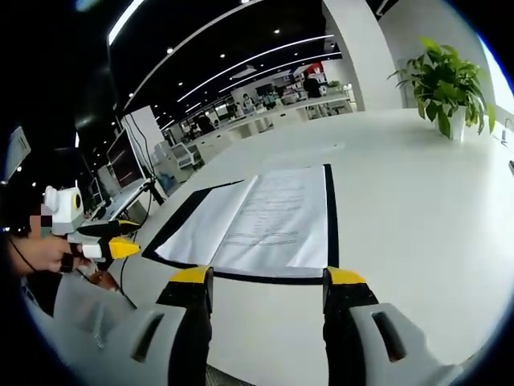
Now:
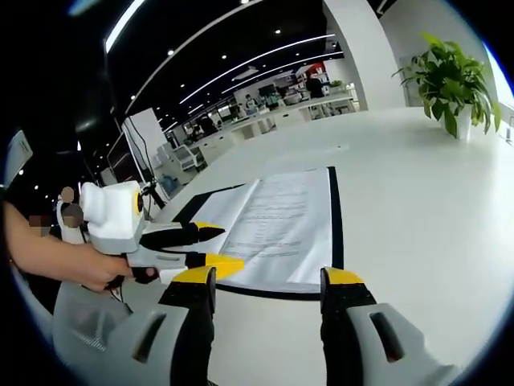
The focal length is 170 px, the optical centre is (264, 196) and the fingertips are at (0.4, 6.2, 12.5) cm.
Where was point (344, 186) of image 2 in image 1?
[339, 182]
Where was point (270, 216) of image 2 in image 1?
[269, 209]
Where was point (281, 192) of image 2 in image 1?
[279, 187]
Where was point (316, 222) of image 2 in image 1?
[313, 214]
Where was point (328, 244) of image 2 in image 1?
[324, 232]
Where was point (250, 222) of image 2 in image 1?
[250, 214]
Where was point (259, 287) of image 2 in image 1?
[260, 273]
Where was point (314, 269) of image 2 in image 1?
[311, 256]
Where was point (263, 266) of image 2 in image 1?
[262, 254]
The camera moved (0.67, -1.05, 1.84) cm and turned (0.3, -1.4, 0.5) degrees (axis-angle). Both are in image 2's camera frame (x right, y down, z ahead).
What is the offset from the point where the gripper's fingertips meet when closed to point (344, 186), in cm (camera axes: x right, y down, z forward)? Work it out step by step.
In image 1: (339, 182)
Lens distortion: small
Without the rotation = (339, 182) rotated by (-0.3, 1.4, -0.5) degrees = (344, 182)
Parallax in y = 182 - 186 = -4 px, too small to triangulate
Depth by eye ≈ 31.4 cm
Right of the camera ≈ 16.3 cm
Down from the camera ≈ -2.1 cm
Offset = (right, down, depth) - fingertips = (16.3, -2.1, 31.4) - (0.4, 6.2, 12.5) = (15.9, -8.3, 18.9) cm
Between the fingers? no
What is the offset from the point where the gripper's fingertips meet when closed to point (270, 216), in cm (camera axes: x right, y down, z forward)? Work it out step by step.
In image 1: (269, 209)
Lens distortion: small
Without the rotation = (269, 209) rotated by (-0.3, 1.4, -0.5) degrees = (273, 210)
Parallax in y = 210 - 216 = -6 px, too small to triangulate
Depth by eye ≈ 30.8 cm
Right of the camera = (x - centre x) · depth / focal length = (270 - 264) · 30.8 / 170 = 1.1 cm
Down from the camera = (y - centre y) · depth / focal length = (216 - 196) · 30.8 / 170 = 3.6 cm
Offset = (right, down, depth) - fingertips = (1.1, 3.6, 30.8) - (0.4, 6.2, 12.5) = (0.7, -2.6, 18.3) cm
Between the fingers? no
